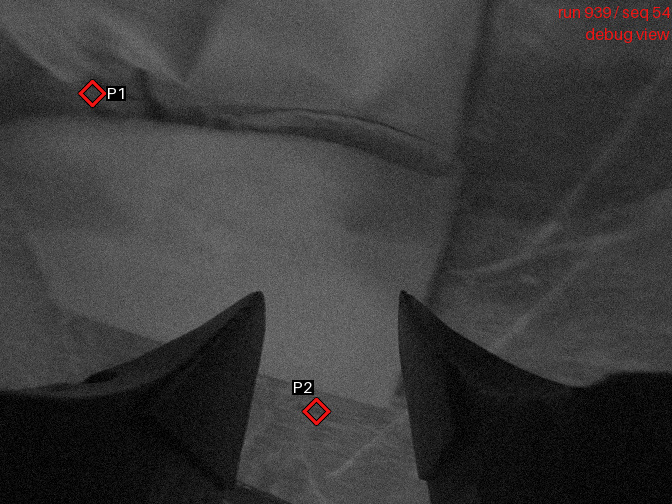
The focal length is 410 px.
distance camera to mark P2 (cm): 31.2
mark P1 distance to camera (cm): 18.6
